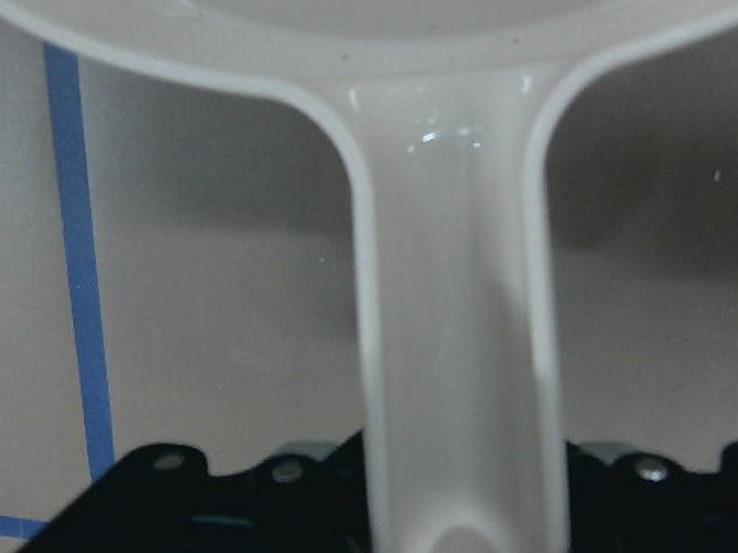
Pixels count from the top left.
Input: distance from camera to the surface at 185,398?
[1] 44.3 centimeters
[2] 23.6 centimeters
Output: 2
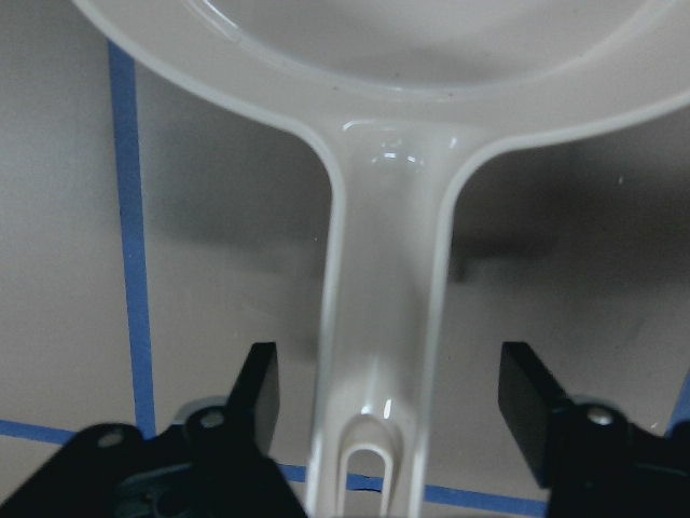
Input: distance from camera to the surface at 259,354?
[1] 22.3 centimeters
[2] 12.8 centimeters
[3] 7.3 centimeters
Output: 2
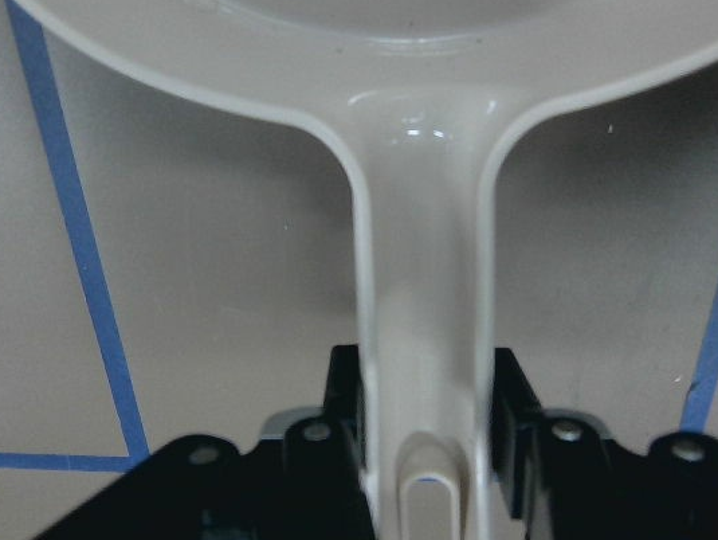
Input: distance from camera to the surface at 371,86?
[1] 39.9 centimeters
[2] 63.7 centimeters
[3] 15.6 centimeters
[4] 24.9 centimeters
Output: 3
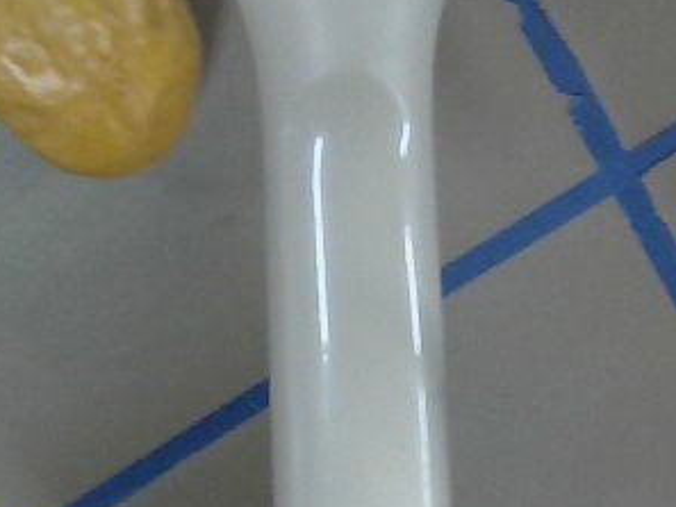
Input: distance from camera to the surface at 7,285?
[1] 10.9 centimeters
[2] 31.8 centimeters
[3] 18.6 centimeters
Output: 2
